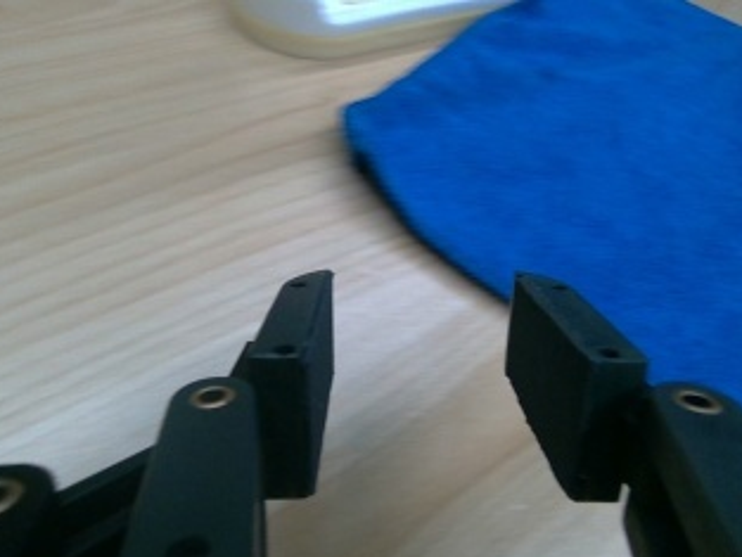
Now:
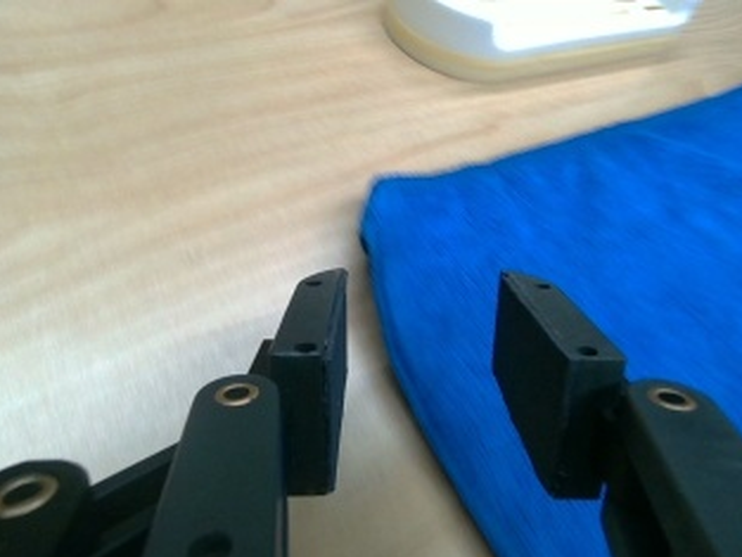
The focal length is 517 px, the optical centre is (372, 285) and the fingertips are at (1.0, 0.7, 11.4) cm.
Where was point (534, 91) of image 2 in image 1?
[378, 63]
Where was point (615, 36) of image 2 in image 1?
[450, 6]
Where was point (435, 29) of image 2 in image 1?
[274, 12]
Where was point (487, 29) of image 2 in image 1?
[321, 8]
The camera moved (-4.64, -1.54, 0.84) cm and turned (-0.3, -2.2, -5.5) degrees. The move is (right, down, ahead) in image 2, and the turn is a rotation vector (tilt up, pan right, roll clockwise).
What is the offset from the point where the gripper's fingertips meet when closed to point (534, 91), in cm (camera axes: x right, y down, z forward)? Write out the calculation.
Same point in image 1: (378, 63)
Lens distortion: small
With the camera's turn undone = (378, 63) rotated by (0.3, 2.2, 5.5) degrees = (419, 62)
Disparity in x = 419 - 534 = -115 px
Pixels from centre = 419 - 372 = 47 px
Depth = (focal length × move right - pixels from centre × move ahead) / disparity = (517 × (-4.64) - 47 × 0.84) / (-115) = (-2398.88 - 39.48) / (-115) = -2438.36 / (-115) = 21.2 cm
Right of the camera = (x - centre x) × depth / focal length = (534 - 372) × 21.2 / 517 = 6.6 cm
Down from the camera = (y - centre y) × depth / focal length = (91 - 285) × 21.2 / 517 = -8.0 cm
Offset = (right, down, depth) - fingertips = (6.6, -8.0, 21.2) - (1.0, 0.7, 11.4) = (5.6, -8.7, 9.8) cm
Between the fingers? no
